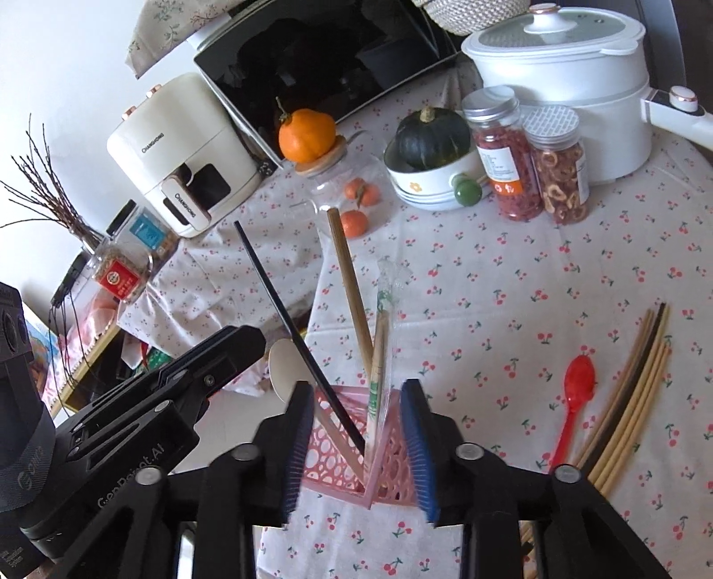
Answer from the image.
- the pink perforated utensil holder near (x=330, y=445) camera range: 24 cm
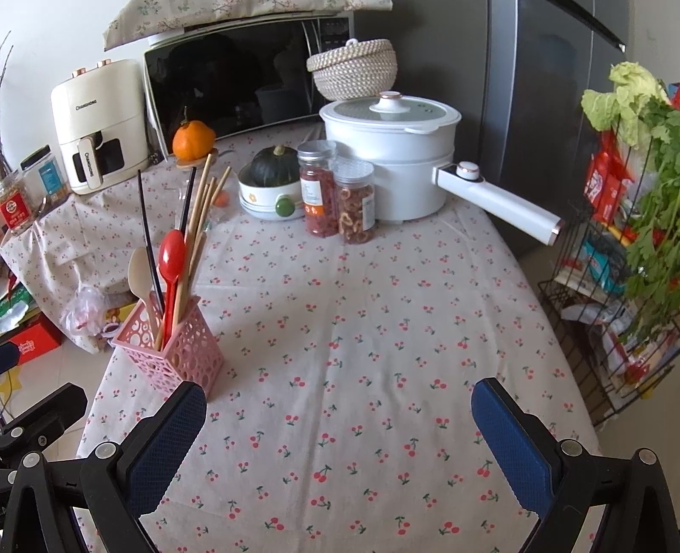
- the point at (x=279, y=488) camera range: 24 cm
